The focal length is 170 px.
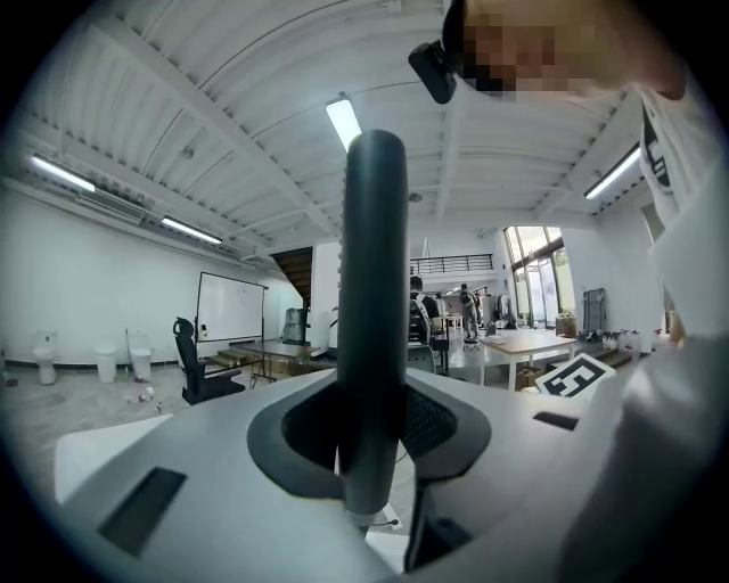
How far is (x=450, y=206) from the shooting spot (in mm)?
2526

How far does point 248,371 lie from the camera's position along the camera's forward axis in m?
2.82

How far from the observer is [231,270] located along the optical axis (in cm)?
393.5

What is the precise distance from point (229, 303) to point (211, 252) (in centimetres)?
214.2

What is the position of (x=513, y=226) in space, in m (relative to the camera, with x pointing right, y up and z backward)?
(2.616, 1.077, -2.389)

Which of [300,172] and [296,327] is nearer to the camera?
[300,172]

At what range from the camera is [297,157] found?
158.1 centimetres

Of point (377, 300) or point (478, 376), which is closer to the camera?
point (377, 300)

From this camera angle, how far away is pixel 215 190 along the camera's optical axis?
1.80m

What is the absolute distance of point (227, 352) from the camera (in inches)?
133.46

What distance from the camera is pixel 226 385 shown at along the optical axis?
1.28 metres

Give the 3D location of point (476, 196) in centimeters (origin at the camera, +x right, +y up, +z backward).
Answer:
(171.2, 139.2, -218.9)

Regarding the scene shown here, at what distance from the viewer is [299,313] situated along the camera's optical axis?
4.26 metres

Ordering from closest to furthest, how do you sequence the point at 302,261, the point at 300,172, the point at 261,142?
1. the point at 261,142
2. the point at 300,172
3. the point at 302,261

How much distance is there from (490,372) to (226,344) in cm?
579.5

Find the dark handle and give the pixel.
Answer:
[375, 284]

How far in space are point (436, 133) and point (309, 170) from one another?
1.48 meters

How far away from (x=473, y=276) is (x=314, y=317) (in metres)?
5.69
